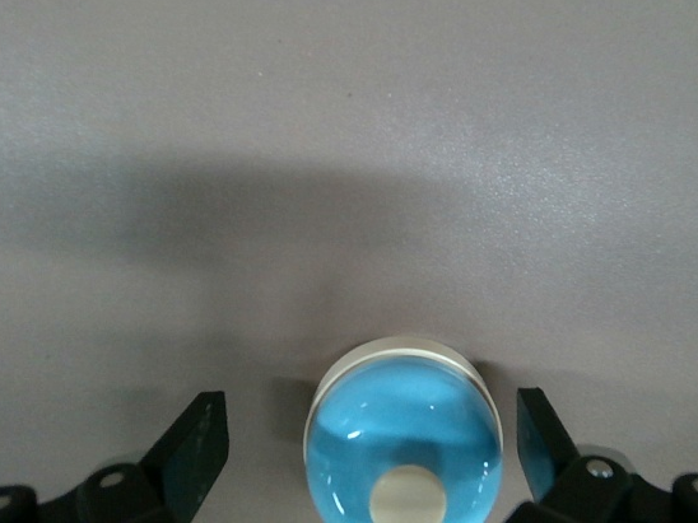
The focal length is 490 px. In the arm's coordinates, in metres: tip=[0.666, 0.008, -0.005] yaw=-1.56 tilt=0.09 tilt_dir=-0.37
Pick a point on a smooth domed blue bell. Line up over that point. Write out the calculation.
Smooth domed blue bell: at (404, 444)
Going straight down, the gripper lands at: (371, 398)
Error right in the picture ≈ 0.010 m
Error up in the picture ≈ 0.001 m
Picture right, in the arm's axes = (cos(yaw), sin(yaw)) = (cos(-1.56), sin(-1.56)) = (0.011, -1.000)
Picture up, in the arm's axes = (-sin(yaw), cos(yaw)) = (1.000, 0.011)
Move = error right * picture right + error up * picture up = 0.010 * (0.011, -1.000) + 0.001 * (1.000, 0.011) = (0.001, -0.010) m
New position = tip + move = (0.666, 0.008) + (0.001, -0.010) = (0.667, -0.002) m
Length of the move = sqrt(0.001^2 + (-0.010)^2) = 0.010 m
Lined up before moving (within 0.02 m)? 0.010 < 0.02, so yes
